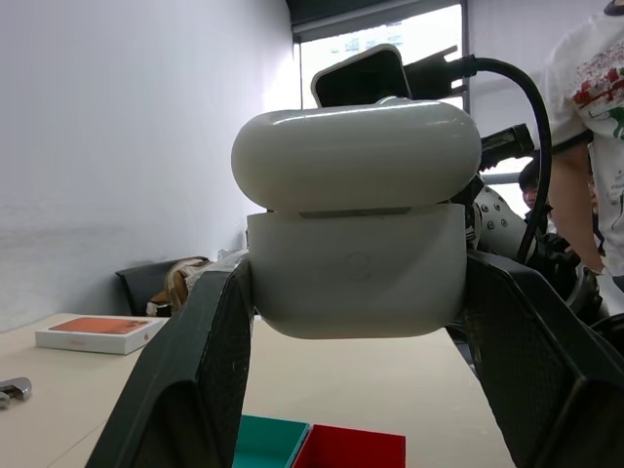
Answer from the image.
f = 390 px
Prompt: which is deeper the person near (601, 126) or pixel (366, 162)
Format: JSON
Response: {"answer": "person near (601, 126)"}

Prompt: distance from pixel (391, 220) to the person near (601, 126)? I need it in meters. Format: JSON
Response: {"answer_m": 0.885}

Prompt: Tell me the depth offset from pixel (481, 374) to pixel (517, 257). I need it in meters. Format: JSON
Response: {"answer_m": 0.184}

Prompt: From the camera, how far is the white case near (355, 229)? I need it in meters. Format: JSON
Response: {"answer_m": 0.087}

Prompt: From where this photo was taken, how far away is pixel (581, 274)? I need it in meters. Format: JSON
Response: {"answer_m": 0.320}

